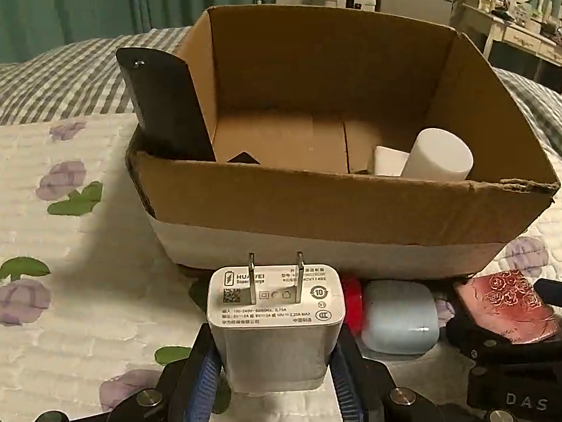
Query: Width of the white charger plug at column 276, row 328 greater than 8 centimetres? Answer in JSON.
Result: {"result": false}
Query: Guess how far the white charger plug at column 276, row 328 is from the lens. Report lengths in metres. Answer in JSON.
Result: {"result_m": 0.094}
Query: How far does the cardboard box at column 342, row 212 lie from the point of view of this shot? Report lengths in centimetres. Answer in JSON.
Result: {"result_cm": 14.7}
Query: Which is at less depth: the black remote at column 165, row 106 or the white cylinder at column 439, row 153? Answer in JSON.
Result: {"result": "black remote"}
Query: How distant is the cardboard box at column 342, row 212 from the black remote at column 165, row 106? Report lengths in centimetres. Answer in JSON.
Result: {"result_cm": 8.6}
